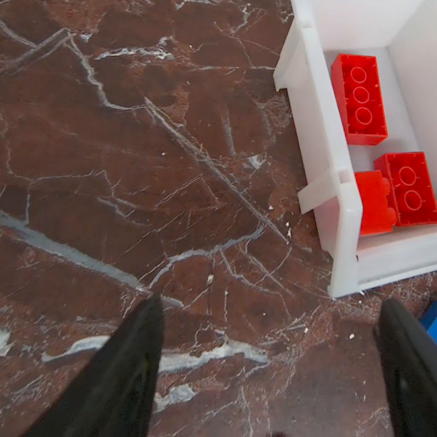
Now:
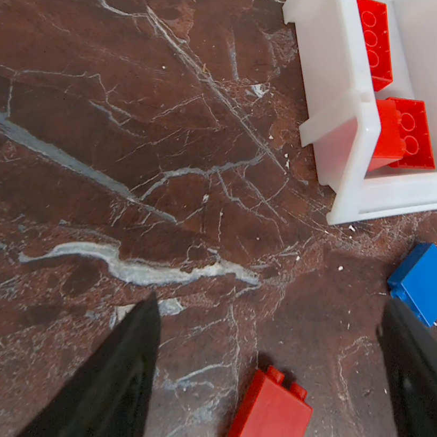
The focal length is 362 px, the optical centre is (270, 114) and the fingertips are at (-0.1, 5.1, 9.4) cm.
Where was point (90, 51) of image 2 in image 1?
[96, 150]
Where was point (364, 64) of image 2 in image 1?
[341, 142]
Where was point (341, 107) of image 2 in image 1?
[326, 184]
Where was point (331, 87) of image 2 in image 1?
[318, 161]
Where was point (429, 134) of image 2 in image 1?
[431, 186]
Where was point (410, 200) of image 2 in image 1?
[415, 262]
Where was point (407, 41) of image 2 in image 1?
[404, 87]
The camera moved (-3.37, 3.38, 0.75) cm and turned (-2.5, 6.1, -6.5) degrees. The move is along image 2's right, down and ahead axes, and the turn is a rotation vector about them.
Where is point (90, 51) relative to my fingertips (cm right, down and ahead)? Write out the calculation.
In image 1: (96, 150)
Lens distortion: small, but non-square pixels can throw off triangulation
Estimated depth ~ 22.4 cm
Right of the camera ~ -11.2 cm
Down from the camera ~ -3.6 cm
From the fingertips = (right, down, depth) - fingertips = (-11.2, -3.6, 22.4) - (-0.1, 5.1, 9.4) = (-11.1, -8.7, 13.0) cm
Between the fingers? no
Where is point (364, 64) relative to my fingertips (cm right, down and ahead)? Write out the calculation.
In image 1: (341, 142)
Lens distortion: small
With the camera's turn undone = (341, 142) rotated by (2.5, -6.1, 6.5) degrees = (299, 131)
Disparity in y = 131 - 64 = 67 px
Pixels from centre = 131 - 114 = 17 px
Depth = (focal length * move down - pixels from centre * move ahead) / disparity = (362 * 3.38 - 17 * 0.75) / 67 = (1223.56 - 12.75) / 67 = 1210.81 / 67 = 18.1 cm
Right of the camera = (x - centre x) * depth / focal length = (364 - 270) * 18.1 / 362 = 4.7 cm
Down from the camera = (y - centre y) * depth / focal length = (64 - 114) * 18.1 / 362 = -2.5 cm
From the fingertips = (right, down, depth) - fingertips = (4.7, -2.5, 18.1) - (-0.1, 5.1, 9.4) = (4.8, -7.6, 8.7) cm
Between the fingers? no
